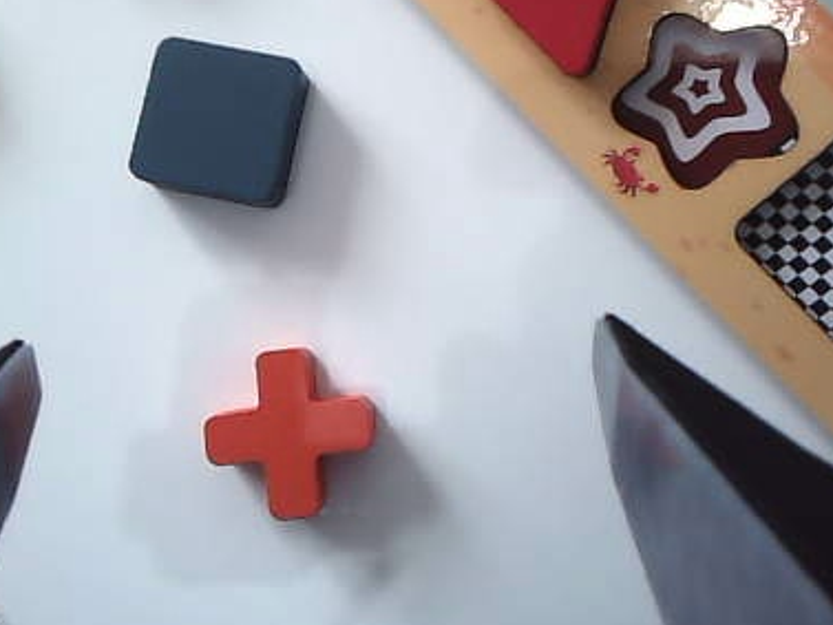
Q: If the image centre were the origin and the x-axis pointed left, would the navy cube seen at (222, 109)'s x value be positive or negative?
A: positive
Q: Suppose two grippers wait at opposite side edges of the image. Which one, left or right, has the longer reach to the navy cube seen at (222, 109)?
A: right
